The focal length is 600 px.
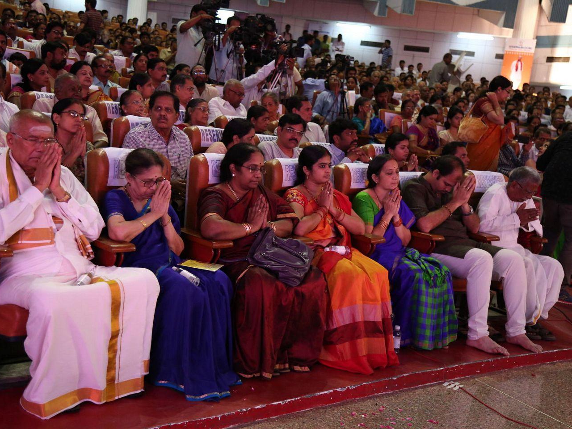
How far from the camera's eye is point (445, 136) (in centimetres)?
599

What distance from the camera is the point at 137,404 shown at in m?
2.38

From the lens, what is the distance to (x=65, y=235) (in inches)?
99.1

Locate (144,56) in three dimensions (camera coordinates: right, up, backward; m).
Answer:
(-1.55, 1.73, -6.52)

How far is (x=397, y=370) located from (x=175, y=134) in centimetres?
199

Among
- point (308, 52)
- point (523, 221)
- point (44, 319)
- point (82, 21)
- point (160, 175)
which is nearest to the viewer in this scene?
point (44, 319)

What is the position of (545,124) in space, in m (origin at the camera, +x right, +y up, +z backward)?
(4.65, 1.61, -10.70)

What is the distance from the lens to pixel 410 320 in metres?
3.39

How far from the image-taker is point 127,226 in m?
2.62

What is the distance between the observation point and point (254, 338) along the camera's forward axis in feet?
8.99

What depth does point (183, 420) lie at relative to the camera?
229cm

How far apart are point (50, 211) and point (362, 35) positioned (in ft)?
58.6

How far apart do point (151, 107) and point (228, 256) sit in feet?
4.01

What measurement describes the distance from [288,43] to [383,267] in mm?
3571

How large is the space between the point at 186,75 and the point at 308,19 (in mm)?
14614

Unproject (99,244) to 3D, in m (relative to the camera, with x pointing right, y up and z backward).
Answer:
(-0.81, -0.13, -2.59)

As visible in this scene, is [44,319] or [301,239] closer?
[44,319]

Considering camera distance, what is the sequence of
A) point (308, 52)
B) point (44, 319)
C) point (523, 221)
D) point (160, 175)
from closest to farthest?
point (44, 319) < point (160, 175) < point (523, 221) < point (308, 52)

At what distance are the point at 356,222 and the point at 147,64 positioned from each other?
3.43 m

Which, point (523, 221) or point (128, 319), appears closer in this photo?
point (128, 319)

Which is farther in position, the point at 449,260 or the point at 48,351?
the point at 449,260

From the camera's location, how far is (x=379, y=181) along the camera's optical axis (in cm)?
369

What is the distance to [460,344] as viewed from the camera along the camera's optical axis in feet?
11.9
